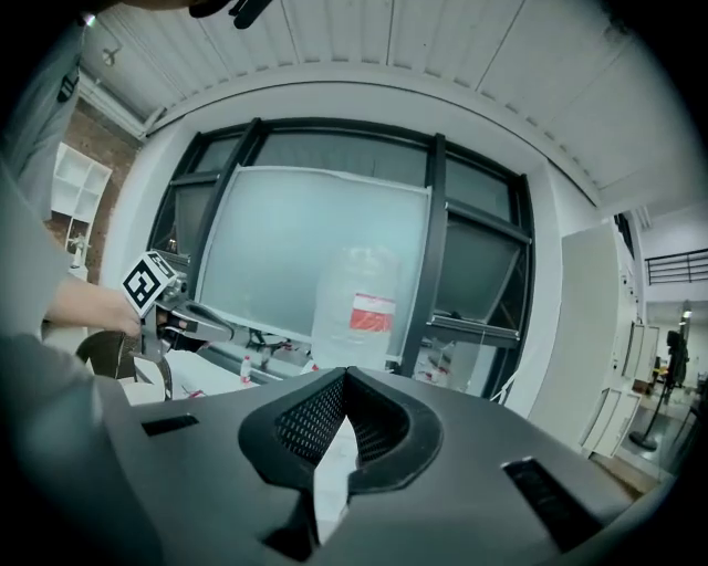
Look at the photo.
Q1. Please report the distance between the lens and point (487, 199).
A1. About 121.4 centimeters from the camera.

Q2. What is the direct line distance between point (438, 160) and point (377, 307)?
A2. About 128.9 centimeters, straight-line.

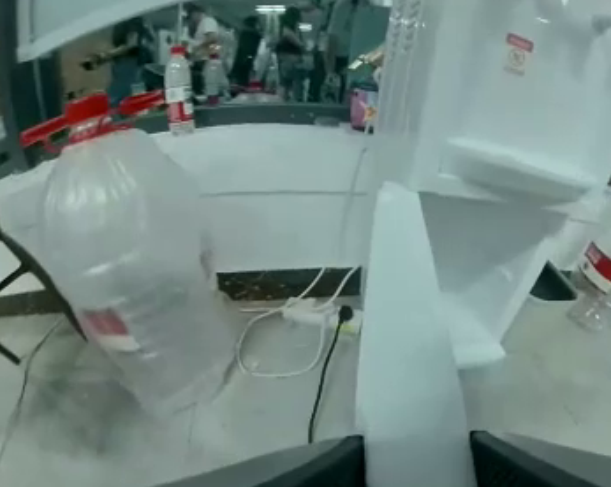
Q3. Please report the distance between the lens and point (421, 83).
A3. About 24.3 centimeters from the camera.

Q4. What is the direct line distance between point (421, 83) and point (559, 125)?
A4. About 19.6 centimeters, straight-line.

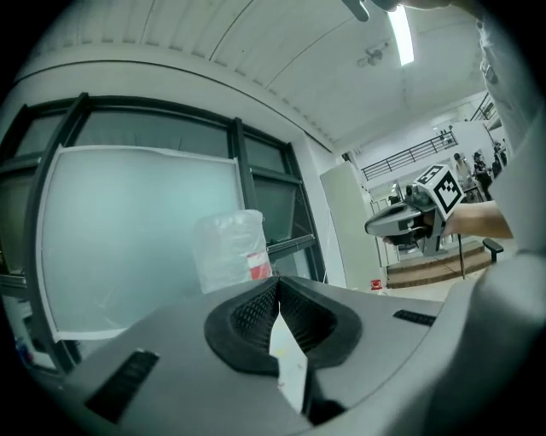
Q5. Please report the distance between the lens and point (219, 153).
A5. About 122.7 centimeters from the camera.

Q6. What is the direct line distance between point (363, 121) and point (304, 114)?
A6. About 129.4 centimeters, straight-line.

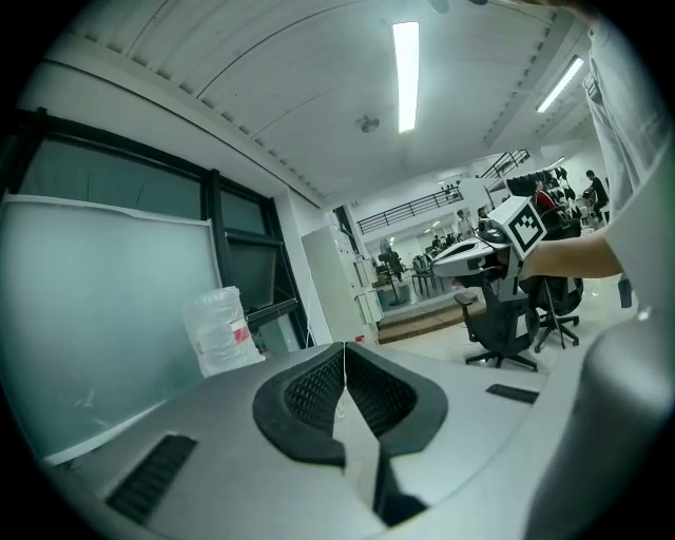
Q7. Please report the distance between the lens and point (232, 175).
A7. About 143.6 centimeters from the camera.

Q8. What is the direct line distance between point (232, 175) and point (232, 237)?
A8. About 78.4 centimeters, straight-line.

